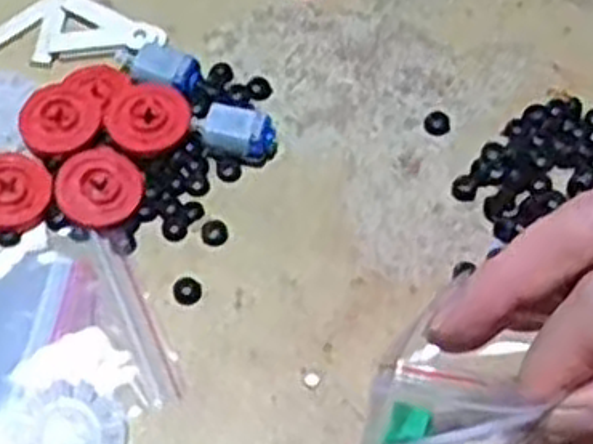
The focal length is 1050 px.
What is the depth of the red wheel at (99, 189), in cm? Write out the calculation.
Edges: (54, 189), (145, 189)
Physical size ~ 3.5 cm
Apparent size = 145 - 54 = 91 px
Distance from the camera = focal length * physical size / apparent size = 1050 * 3.5 / 91 = 40.4 cm
